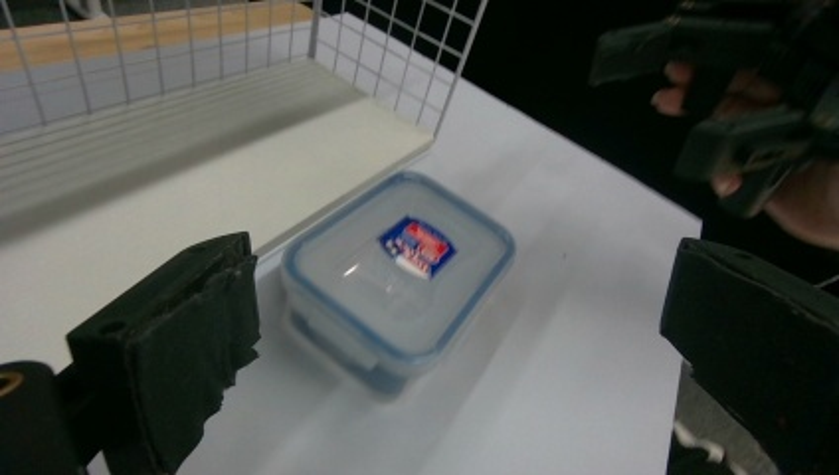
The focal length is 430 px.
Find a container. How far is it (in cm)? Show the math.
Position in the image: (398, 272)
Opposite edges: (323, 221), (460, 325)
Apparent size = sqrt((460 - 323)**2 + (325 - 221)**2) = 172 px
Actual size ~ 9.0 cm
Depth = focal length * actual size / apparent size = 430 * 9.0 / 172 = 22.5 cm
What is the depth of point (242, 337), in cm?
8.2
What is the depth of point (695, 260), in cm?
8.0
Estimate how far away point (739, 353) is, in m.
0.071
